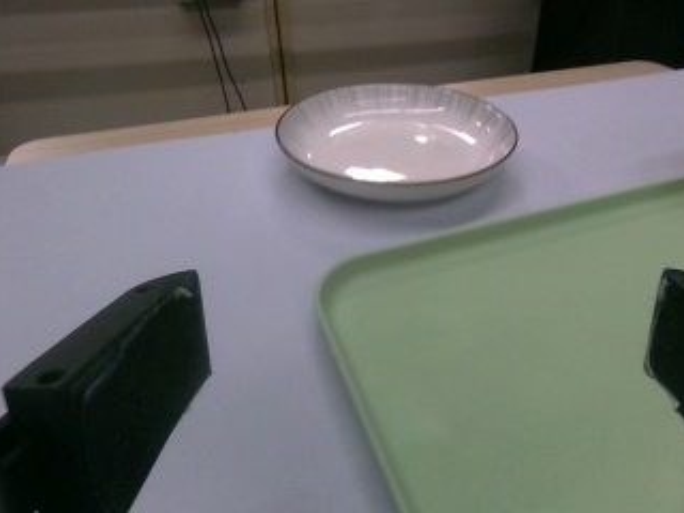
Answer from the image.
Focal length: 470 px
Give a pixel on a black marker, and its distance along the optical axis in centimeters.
I can't spot any black marker.
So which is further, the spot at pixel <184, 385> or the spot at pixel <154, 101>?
The spot at pixel <154, 101> is deeper.
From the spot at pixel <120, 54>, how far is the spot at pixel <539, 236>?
Estimated: 138.7 cm.
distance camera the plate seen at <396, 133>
It's roughly 39.8 cm from the lens.
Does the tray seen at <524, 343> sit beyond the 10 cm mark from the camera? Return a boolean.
true
